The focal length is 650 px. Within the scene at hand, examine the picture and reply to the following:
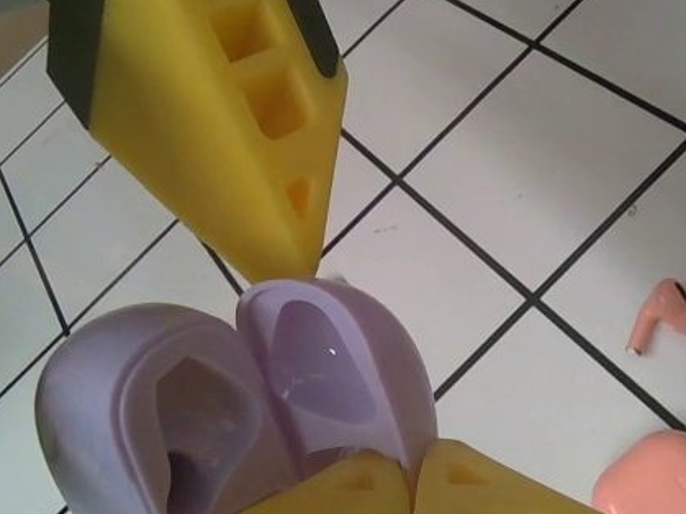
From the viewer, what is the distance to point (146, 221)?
413 millimetres

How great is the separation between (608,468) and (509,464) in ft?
0.14

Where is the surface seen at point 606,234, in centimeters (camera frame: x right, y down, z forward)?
(11.1, -0.9, 26.4)

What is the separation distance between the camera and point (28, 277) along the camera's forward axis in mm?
447

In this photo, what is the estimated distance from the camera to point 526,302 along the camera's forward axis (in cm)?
26.9

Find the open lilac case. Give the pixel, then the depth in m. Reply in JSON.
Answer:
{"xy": [153, 419], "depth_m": 0.075}

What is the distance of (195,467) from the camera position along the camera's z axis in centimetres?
8.2

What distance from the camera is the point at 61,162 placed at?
0.49 metres

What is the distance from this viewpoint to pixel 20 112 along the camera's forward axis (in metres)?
0.55

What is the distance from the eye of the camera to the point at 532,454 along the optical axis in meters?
0.24

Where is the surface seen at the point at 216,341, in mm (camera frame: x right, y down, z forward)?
(-15, 10, 81)

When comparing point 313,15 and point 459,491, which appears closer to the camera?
point 459,491

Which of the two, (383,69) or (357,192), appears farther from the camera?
(383,69)

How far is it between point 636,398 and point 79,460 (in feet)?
0.69

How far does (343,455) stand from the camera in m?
0.09

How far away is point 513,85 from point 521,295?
0.377ft

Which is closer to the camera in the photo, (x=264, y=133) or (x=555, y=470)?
(x=264, y=133)

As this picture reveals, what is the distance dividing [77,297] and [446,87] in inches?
10.11
